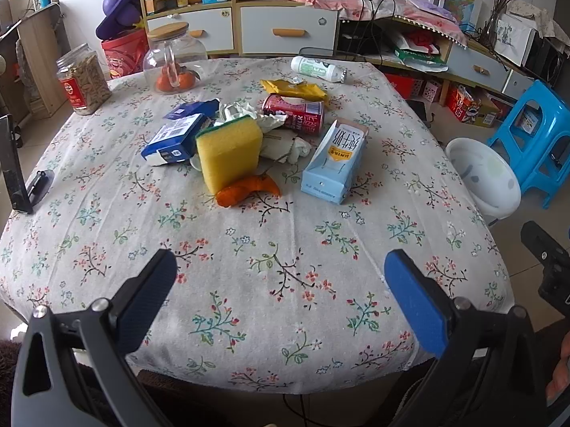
The depth of the wooden lid located at [169, 31] is 359 millimeters.
The width of the torn blue biscuit box located at [327, 177] is 51 millimeters.
The wooden lid located at [169, 31] lies at a distance from the torn blue biscuit box located at [327, 177] of about 387 millimeters.
The distance from the camera to the torn blue biscuit box located at [327, 177] comes out to 254 millimeters.
